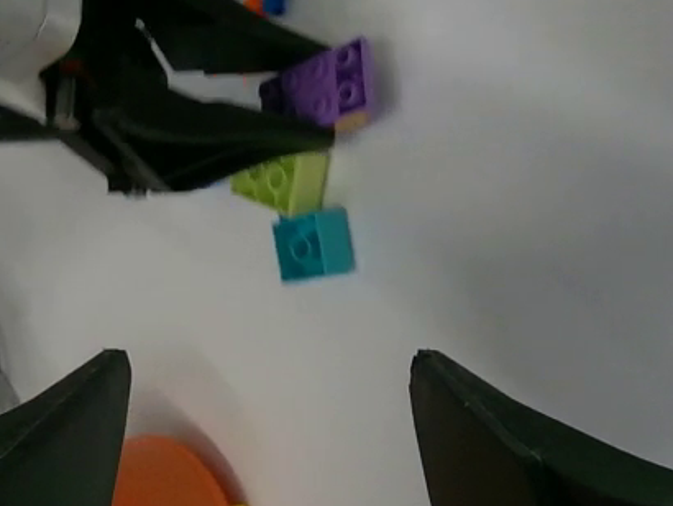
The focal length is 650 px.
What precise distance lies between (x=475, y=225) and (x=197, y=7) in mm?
142

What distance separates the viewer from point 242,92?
35.9 centimetres

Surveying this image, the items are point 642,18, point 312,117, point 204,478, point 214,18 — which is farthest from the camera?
point 204,478

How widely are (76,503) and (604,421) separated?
8.07 inches

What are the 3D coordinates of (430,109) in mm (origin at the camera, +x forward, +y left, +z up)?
(287, -41, 62)

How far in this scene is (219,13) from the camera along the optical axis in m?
0.255

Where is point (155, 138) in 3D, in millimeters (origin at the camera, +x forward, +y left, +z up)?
(229, 65, 41)

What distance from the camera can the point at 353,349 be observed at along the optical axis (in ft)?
1.067

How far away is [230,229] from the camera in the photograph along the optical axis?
1.246 feet

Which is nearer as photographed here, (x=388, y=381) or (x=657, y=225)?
(x=657, y=225)

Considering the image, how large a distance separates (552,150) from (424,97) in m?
0.063

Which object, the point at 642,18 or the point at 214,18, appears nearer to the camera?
the point at 642,18

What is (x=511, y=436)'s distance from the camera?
9.4 centimetres

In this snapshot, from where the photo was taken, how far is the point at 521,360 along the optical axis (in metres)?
0.268

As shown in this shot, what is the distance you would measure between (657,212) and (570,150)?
1.51 inches

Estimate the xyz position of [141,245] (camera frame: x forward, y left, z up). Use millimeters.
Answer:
(443, 136, 5)

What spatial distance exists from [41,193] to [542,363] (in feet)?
1.466

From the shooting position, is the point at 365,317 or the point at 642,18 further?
the point at 365,317

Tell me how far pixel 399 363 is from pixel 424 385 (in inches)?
6.72

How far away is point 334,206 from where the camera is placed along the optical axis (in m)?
0.327

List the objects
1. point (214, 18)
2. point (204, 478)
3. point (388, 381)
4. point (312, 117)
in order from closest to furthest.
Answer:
point (214, 18), point (312, 117), point (388, 381), point (204, 478)

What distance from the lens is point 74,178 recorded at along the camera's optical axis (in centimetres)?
50.0

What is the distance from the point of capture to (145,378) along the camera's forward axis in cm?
45.4
